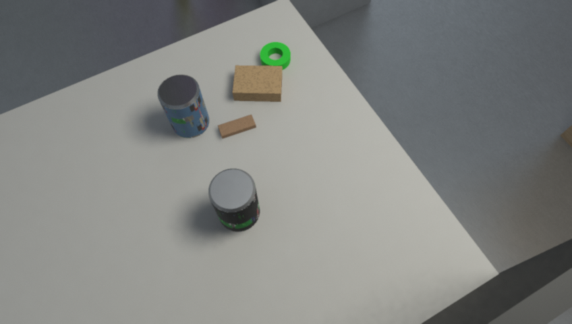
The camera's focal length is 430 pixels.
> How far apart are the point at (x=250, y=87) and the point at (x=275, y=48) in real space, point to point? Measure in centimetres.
Around 12 centimeters.
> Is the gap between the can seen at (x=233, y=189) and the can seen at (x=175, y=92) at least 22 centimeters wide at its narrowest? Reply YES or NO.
NO.
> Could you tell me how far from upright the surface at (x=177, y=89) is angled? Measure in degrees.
Around 90°.
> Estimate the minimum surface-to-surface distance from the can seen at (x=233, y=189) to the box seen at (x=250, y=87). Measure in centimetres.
Around 20 centimeters.
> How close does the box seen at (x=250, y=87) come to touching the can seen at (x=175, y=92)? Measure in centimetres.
Around 6 centimeters.
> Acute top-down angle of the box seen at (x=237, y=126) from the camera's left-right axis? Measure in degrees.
Around 21°.
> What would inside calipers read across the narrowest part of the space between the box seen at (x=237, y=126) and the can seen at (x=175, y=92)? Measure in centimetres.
Around 2 centimeters.
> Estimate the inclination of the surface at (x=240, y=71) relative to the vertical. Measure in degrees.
Around 90°.
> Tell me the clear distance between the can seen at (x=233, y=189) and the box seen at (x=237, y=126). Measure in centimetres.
Around 12 centimeters.
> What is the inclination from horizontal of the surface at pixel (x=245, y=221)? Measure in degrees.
Around 90°.
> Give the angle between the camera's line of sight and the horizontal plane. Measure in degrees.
Around 64°.
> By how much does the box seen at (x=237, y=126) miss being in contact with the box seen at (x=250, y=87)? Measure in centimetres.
Around 4 centimeters.
